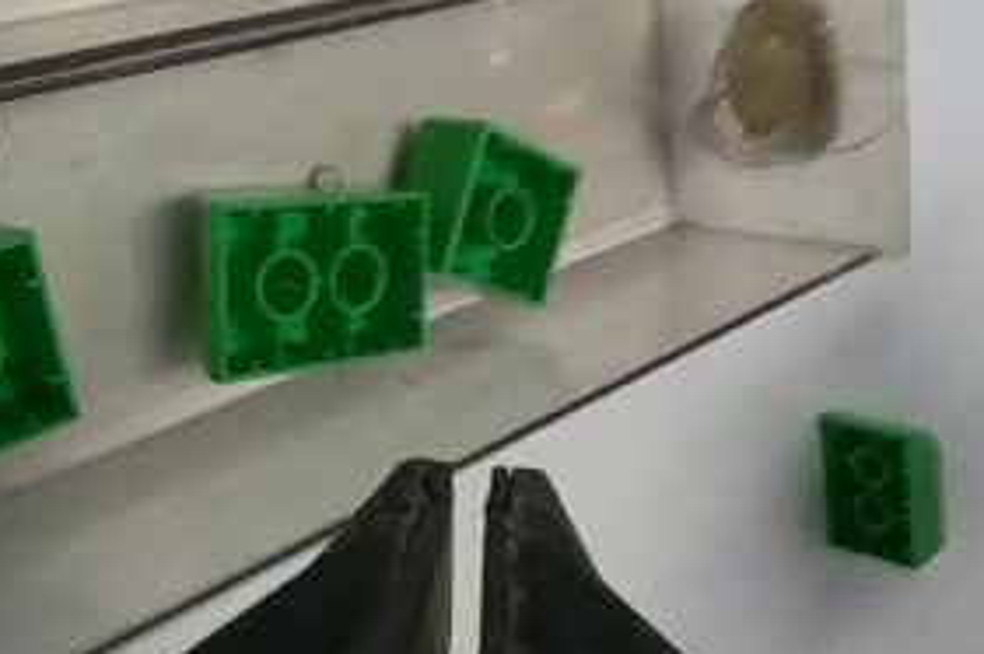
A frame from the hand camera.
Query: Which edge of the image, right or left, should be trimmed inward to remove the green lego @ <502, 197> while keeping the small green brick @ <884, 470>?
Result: left
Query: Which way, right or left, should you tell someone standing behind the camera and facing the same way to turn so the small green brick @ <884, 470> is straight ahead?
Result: right
